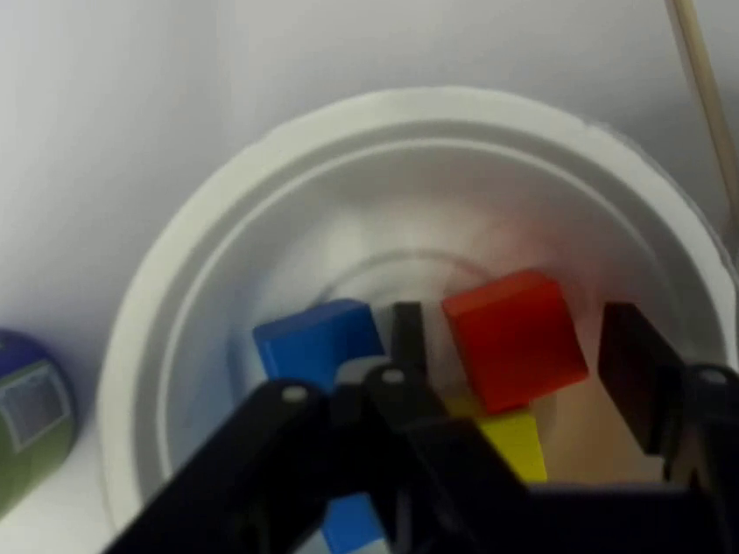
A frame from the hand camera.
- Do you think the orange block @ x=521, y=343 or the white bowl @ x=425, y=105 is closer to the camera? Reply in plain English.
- The white bowl sits closer.
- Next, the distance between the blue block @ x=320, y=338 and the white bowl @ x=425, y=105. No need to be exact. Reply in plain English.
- approx 7 cm
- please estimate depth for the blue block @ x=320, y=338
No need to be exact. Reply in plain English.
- I'd say 18 cm.
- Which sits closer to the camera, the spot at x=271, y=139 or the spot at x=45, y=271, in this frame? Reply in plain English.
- The spot at x=271, y=139 is closer to the camera.
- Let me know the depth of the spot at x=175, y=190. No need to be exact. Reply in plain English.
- About 21 cm.
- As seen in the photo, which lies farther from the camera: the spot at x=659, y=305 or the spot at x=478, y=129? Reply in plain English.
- The spot at x=659, y=305 is deeper.
